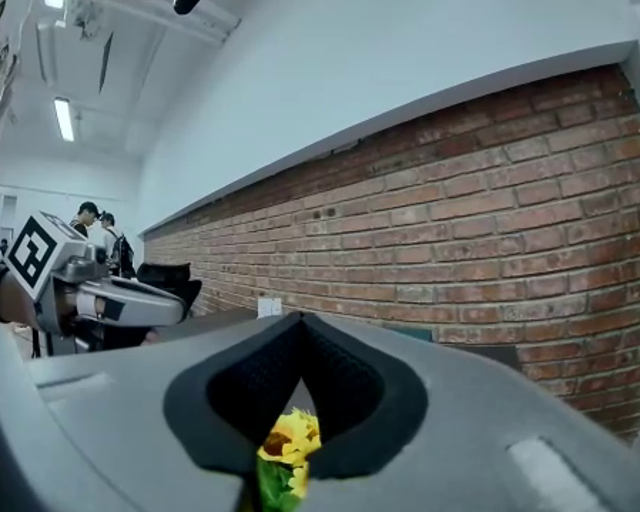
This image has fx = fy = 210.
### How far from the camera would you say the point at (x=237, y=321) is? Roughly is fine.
around 91cm

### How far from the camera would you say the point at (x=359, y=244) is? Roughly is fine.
around 72cm

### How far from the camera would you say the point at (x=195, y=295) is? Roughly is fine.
around 131cm

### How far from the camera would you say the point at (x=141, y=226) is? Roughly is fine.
around 275cm

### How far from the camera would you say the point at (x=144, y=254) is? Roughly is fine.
around 321cm

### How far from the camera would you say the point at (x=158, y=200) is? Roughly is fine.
around 195cm

